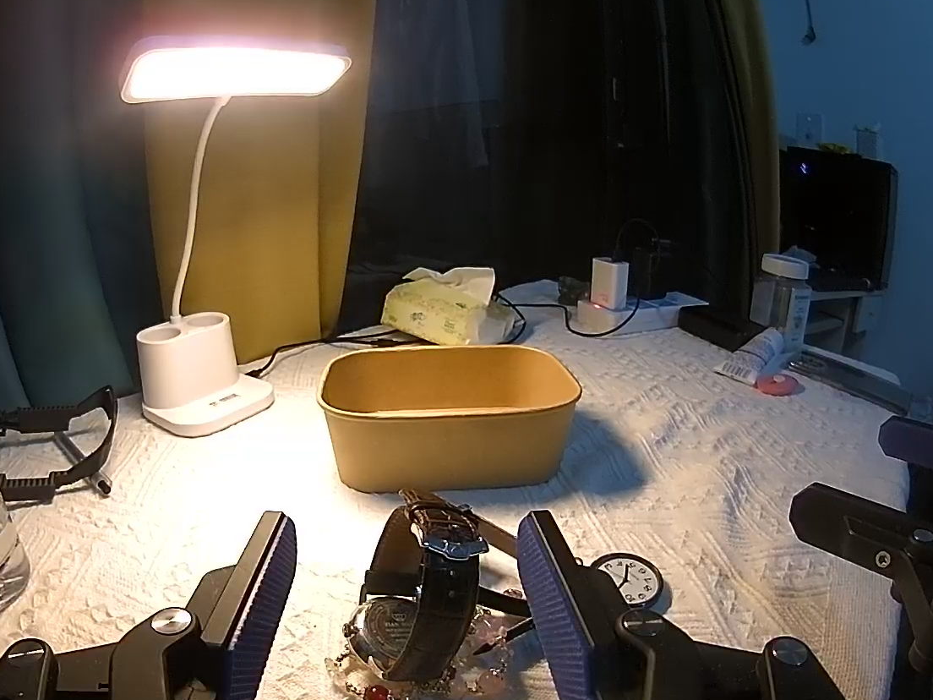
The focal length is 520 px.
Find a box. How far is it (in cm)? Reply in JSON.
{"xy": [449, 416], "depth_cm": 28.7}
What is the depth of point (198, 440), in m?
0.379
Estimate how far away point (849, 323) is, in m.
1.192
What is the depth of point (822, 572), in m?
0.208
